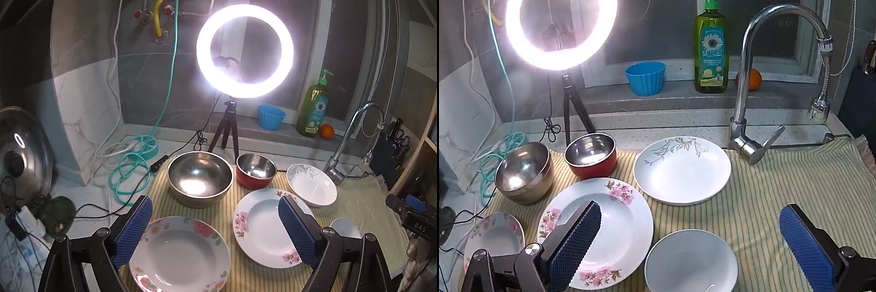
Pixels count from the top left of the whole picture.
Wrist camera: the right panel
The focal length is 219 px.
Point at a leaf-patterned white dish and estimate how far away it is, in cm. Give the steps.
Location: (682, 171)
Endpoints: (632, 170), (731, 170)
Apparent size = 731 - 632 = 99 px
True size ~ 18.0 cm
Distance = focal length * true size / apparent size = 219 * 18.0 / 99 = 39.8 cm
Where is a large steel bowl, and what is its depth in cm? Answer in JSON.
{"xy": [524, 174], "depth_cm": 37.2}
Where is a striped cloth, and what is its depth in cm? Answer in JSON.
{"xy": [775, 201], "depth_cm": 36.0}
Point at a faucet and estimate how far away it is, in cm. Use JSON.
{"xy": [744, 69], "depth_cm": 36.5}
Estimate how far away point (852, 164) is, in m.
0.397
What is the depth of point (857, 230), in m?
0.282
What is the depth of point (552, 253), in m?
0.065
